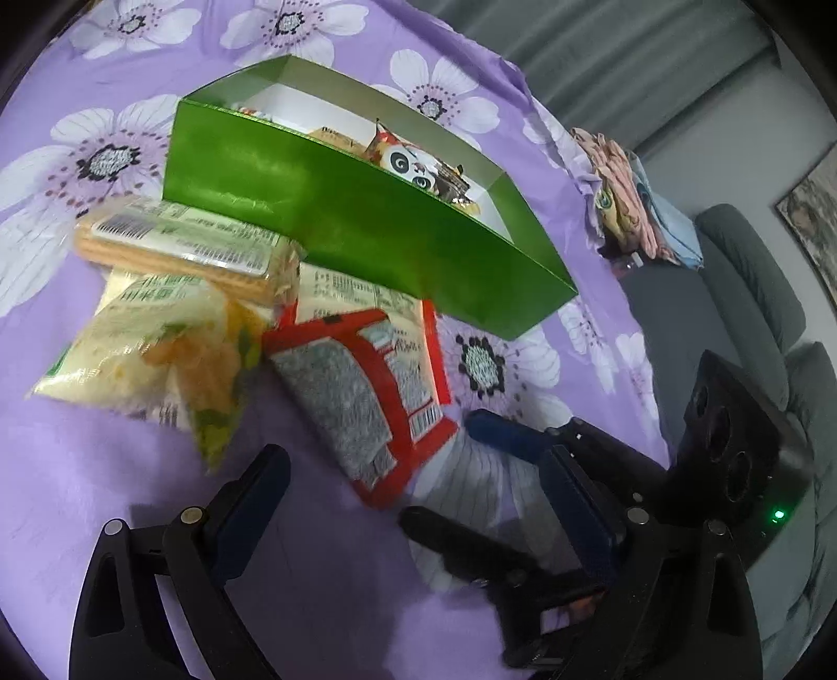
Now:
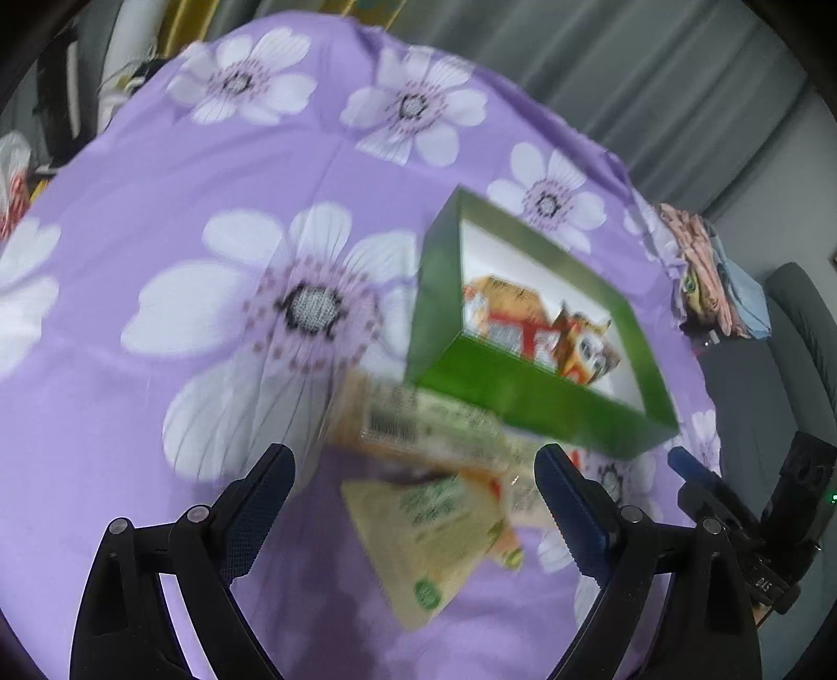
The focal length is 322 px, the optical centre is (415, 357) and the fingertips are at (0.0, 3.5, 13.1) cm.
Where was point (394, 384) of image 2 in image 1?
[153, 202]
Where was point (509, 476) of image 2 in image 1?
[276, 284]
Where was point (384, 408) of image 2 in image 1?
[124, 215]
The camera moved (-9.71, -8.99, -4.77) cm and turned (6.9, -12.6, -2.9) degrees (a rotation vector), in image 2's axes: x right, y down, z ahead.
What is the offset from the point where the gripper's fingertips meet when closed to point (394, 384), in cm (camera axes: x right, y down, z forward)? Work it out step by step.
Same point in image 1: (153, 202)
Lens distortion: too large to triangulate
Estimated depth ≈ 18.6 cm
Right of the camera = (x − centre x) × depth / focal length = (394 − 415) × 18.6 / 322 = -1.2 cm
Down from the camera = (y − centre y) × depth / focal length = (384 − 357) × 18.6 / 322 = 1.6 cm
From the fingertips = (right, down, depth) − fingertips = (-1.2, 1.6, 18.6) − (0.0, 3.5, 13.1) = (-1.2, -1.9, 5.5) cm
Would closing now pinch that exact spot? no
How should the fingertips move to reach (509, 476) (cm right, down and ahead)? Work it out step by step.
Same point in image 1: (276, 284)
Lens distortion: too large to triangulate
Estimated depth ≈ 19.4 cm
Right of the camera ≈ 6.2 cm
Down from the camera ≈ 7.8 cm
From the fingertips = (right, down, depth) − fingertips = (6.2, 7.8, 19.4) − (0.0, 3.5, 13.1) = (6.2, 4.3, 6.3) cm
Would closing now pinch that exact spot? no
